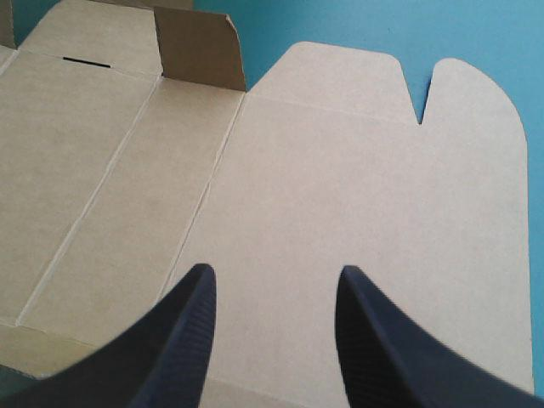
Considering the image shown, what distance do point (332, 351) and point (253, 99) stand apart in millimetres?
258

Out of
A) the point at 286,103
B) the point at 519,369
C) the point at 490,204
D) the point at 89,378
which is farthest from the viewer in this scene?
the point at 286,103

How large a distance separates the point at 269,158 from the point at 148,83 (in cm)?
16.4

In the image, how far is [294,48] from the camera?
1.578 feet

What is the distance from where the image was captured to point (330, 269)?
34.7 cm

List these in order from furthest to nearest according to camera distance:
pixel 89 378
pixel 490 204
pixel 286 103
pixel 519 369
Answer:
pixel 286 103 > pixel 490 204 > pixel 519 369 > pixel 89 378

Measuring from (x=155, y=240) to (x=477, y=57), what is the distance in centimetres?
39.2

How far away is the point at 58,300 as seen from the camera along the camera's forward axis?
1.101 ft

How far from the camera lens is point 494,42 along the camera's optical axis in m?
0.479

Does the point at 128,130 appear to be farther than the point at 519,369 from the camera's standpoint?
Yes

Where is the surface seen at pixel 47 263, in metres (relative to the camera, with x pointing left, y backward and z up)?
(0.186, -0.352, -0.066)

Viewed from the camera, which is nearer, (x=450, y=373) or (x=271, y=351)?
(x=450, y=373)

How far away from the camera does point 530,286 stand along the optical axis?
33.8 cm

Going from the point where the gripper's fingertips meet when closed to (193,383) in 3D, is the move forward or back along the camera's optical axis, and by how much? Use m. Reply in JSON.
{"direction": "back", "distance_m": 0.027}

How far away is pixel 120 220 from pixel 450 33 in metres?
0.414

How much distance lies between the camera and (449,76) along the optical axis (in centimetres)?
45.4

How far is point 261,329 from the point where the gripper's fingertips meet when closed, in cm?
21.6

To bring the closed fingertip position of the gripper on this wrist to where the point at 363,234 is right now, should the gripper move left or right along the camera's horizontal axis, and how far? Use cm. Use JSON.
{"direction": "right", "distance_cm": 7.8}

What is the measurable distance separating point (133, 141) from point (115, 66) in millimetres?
109

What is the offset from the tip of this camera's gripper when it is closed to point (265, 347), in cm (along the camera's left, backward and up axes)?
(0.6, -19.4, -9.0)

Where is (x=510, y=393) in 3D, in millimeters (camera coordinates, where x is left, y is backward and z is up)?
(-36, -64, -32)

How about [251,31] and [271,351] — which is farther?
[251,31]

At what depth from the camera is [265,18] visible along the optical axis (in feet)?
1.667

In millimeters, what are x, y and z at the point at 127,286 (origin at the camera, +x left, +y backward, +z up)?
(116, -341, -82)

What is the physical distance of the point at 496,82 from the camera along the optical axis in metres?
0.450

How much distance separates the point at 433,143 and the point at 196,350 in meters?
0.366

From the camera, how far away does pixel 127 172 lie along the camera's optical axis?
397 mm
